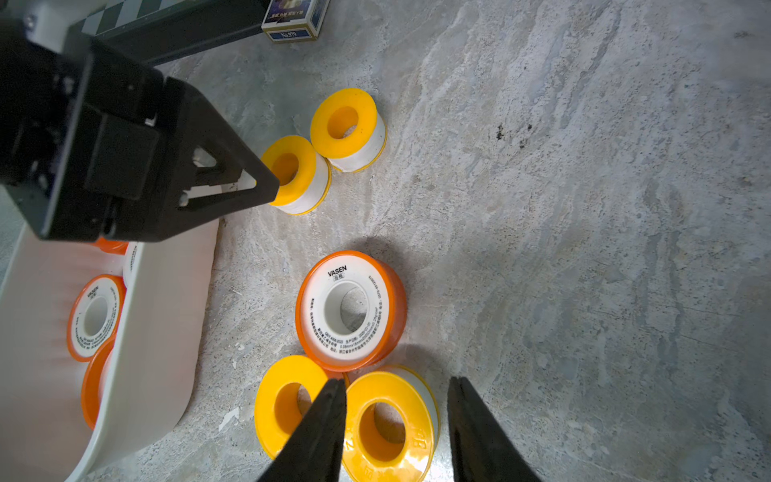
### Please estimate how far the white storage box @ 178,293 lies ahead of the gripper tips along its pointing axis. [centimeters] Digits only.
10.1

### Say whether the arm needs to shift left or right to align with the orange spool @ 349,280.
left

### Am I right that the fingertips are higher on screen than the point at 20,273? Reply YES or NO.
NO.

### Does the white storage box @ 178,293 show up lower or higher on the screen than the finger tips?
Higher.

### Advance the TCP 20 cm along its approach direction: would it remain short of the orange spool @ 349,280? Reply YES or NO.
NO.

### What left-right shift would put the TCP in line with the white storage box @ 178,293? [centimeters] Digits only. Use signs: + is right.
-16.2

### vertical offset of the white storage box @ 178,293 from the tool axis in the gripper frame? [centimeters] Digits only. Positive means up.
-3.8

